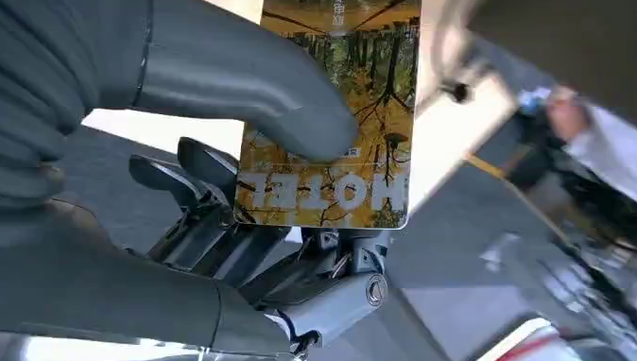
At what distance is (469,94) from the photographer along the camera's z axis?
0.498m

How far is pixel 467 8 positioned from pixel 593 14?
5.66 inches

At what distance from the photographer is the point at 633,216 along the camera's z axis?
1764mm

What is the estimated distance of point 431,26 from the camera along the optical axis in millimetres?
428

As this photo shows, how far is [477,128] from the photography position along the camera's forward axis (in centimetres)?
59.8

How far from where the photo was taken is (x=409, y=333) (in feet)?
4.656

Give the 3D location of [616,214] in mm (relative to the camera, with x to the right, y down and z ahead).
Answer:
(1413, 162, 1821)

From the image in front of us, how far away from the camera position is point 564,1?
0.339 meters

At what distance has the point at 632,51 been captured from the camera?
272mm

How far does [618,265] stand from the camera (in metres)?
1.673

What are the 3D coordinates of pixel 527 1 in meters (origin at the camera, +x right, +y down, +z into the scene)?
(0.196, -0.167, 0.374)

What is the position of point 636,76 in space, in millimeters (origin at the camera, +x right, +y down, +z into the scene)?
(215, -71, 262)

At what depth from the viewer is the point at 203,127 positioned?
0.386 meters
